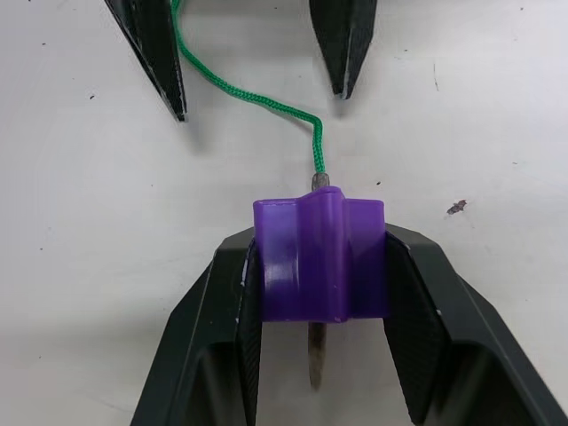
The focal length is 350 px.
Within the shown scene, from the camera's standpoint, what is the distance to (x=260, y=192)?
0.109 meters

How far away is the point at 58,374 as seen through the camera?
0.094 meters

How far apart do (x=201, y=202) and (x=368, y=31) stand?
0.233ft

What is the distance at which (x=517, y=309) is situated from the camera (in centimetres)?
10.2

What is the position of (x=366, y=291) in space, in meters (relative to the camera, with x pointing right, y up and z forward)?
(0.019, -0.019, 0.079)

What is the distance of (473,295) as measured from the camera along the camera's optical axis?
0.064m

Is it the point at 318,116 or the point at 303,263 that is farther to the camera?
the point at 318,116

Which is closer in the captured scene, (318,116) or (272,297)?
(272,297)

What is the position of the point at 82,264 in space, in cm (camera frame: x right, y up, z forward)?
(-6.0, -1.6, 10.2)

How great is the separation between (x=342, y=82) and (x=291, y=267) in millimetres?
61

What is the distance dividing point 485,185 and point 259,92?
80 millimetres

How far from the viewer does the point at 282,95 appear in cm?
11.7

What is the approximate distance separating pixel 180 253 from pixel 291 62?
0.074m

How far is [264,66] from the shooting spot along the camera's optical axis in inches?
4.68

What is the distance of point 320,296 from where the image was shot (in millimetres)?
76

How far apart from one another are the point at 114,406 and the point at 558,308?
13.1cm

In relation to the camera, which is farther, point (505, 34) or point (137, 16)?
point (505, 34)

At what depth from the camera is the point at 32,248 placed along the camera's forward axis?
10.3 centimetres

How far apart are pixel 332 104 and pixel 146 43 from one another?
5.9 cm

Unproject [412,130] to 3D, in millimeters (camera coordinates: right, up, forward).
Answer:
(43, 26, 116)

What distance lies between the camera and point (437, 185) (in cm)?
11.1
